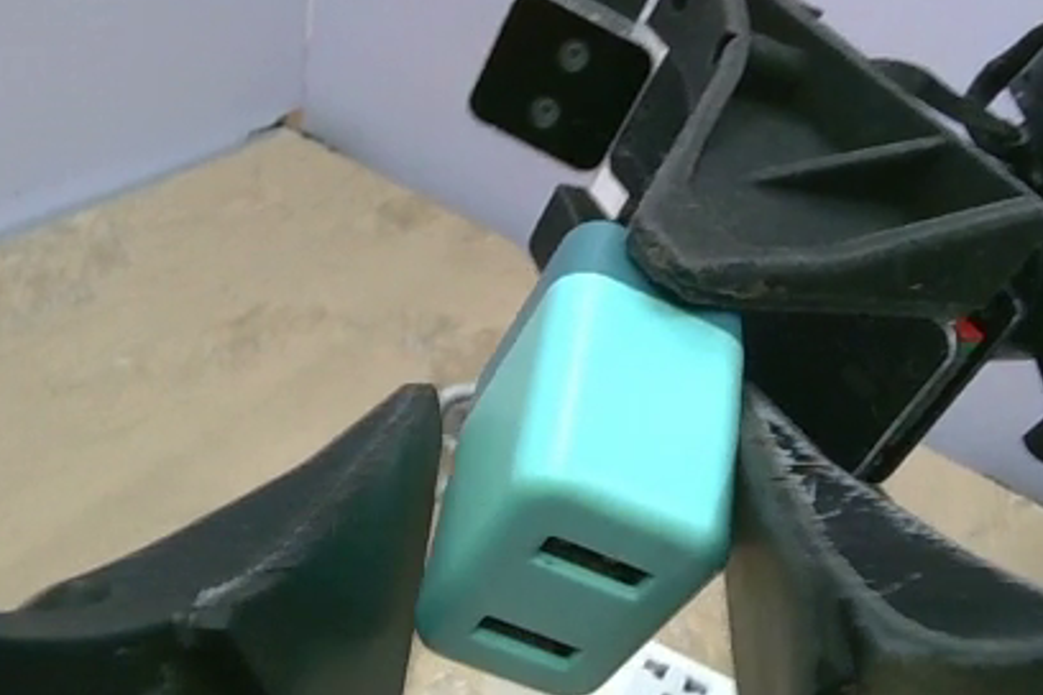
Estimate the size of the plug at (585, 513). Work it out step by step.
Actual span ≈ 5.1 cm
Edge pixels: (528, 685), (658, 297)
Span in pixels = √((658 - 528)² + (685 - 297)²) = 409 px
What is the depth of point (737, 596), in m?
0.119
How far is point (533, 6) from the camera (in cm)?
26.0
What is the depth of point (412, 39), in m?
0.816
